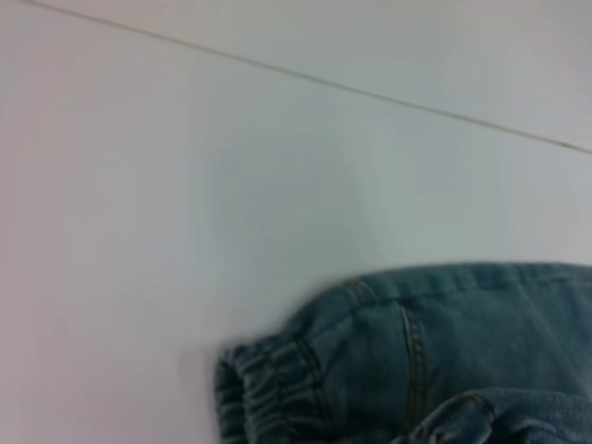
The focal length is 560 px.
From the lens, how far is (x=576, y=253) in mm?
449

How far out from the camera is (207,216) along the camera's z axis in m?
0.298

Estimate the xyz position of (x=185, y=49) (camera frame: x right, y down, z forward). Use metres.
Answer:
(-0.065, -0.110, 0.354)

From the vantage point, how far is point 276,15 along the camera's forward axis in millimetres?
418

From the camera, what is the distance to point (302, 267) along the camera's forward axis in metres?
0.310

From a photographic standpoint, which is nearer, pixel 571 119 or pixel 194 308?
pixel 194 308

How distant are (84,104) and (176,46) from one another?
0.081 meters

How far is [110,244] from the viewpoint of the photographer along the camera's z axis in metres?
0.264

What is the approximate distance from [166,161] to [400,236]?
0.507 feet

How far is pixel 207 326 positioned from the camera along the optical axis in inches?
10.51

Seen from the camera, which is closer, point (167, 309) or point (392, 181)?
point (167, 309)

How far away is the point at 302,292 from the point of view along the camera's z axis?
0.302 meters

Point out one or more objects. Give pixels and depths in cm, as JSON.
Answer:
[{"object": "gathered waist", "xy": [277, 398], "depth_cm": 25.4}]

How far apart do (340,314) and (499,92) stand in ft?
1.076

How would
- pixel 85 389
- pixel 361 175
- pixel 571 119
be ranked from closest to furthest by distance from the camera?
pixel 85 389 < pixel 361 175 < pixel 571 119

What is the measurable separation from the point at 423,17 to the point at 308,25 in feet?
0.499

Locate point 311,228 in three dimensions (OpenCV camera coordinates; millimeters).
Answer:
(13, 2, 328)

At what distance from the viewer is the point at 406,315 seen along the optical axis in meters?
0.322
